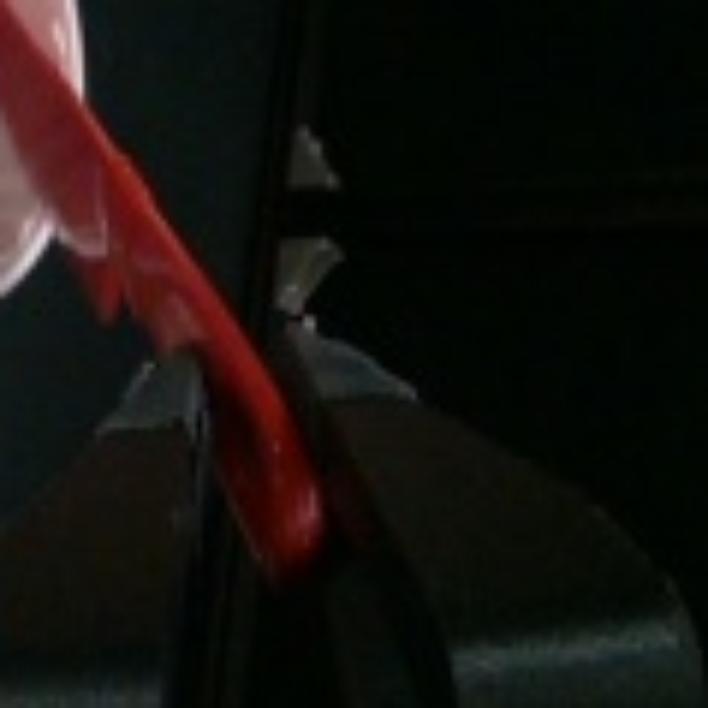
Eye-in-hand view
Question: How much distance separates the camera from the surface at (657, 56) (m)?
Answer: Roughly 0.426 m

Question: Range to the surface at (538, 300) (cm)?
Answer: Roughly 43.9 cm

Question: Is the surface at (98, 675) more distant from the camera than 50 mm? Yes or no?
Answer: Yes

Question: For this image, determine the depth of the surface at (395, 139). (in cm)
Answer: Roughly 47.9 cm

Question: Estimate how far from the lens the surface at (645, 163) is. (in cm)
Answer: Roughly 42.3 cm

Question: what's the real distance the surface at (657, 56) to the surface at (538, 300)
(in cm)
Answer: Roughly 9.5 cm

